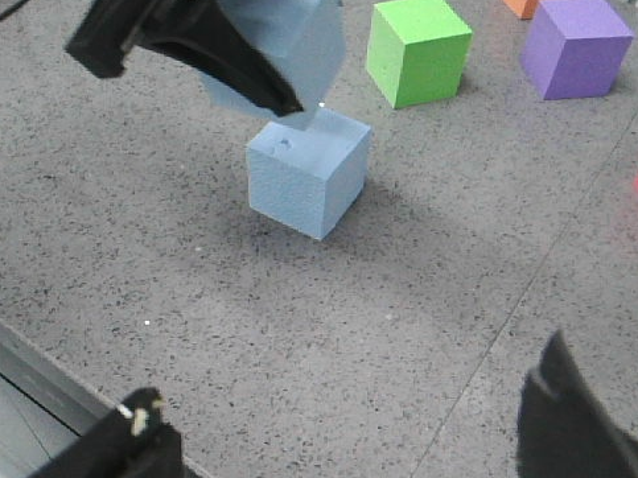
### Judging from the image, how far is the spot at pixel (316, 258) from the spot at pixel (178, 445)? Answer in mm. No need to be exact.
320

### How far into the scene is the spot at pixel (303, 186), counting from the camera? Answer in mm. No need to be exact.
415

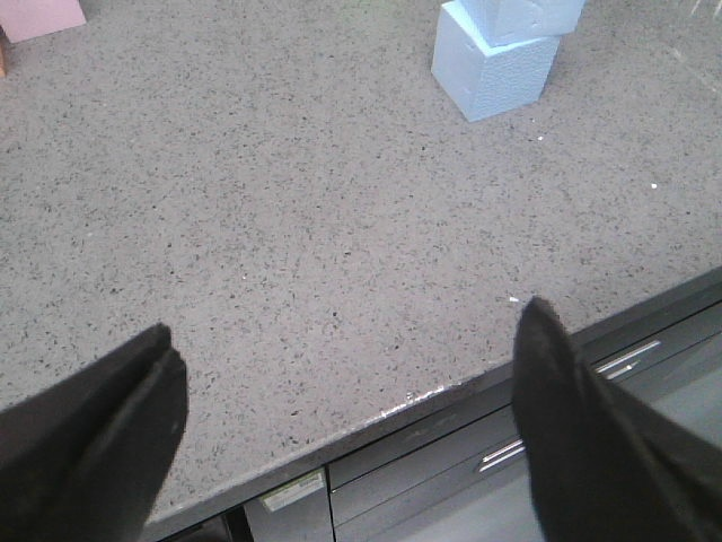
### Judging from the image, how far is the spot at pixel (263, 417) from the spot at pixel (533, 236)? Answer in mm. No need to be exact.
196

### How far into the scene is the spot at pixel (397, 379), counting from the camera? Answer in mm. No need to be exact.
297

